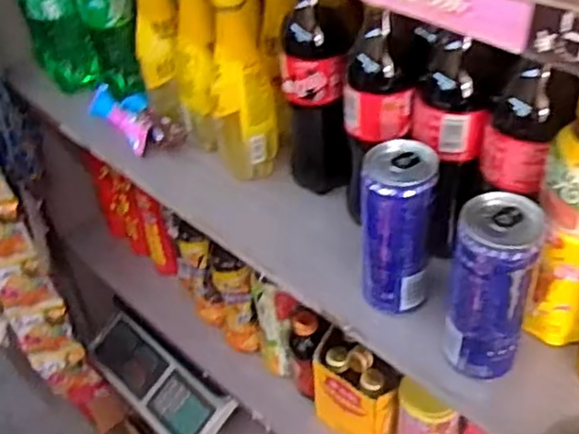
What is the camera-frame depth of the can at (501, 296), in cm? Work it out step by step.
Opposite edges: (510, 192), (466, 375)
Physical size across the line of sight ≈ 13.7 cm
Apparent size = sqrt((510 - 466)^2 + (375 - 192)^2) = 188 px
Focal length ≈ 660 px
Depth = focal length * physical size / apparent size = 660 * 13.7 / 188 = 48.1 cm
